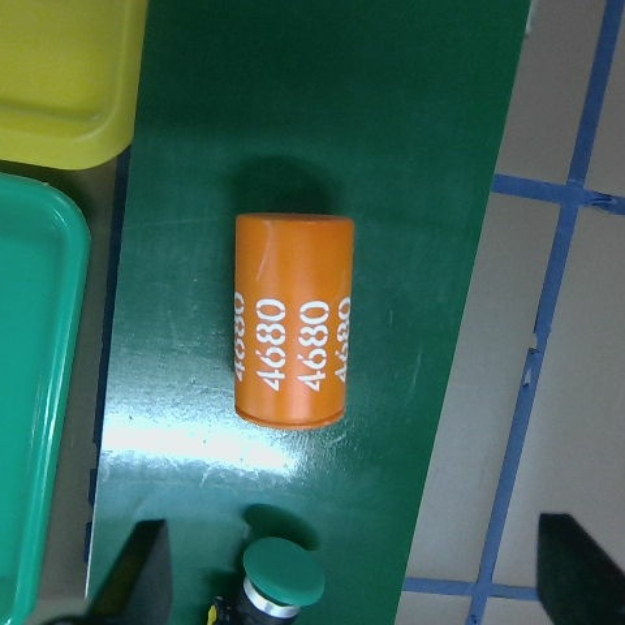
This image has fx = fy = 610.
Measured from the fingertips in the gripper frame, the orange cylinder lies 0.7 inches left, 2.2 inches up and 2.6 inches forward.
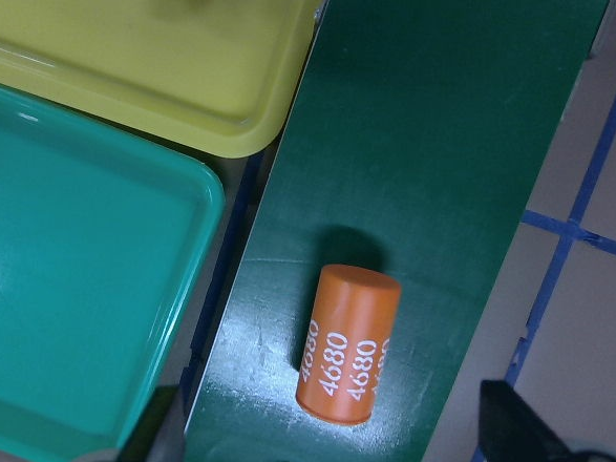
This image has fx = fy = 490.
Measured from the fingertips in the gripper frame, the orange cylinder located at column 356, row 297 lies 0.8 inches right, 0.3 inches up and 3.9 inches forward.
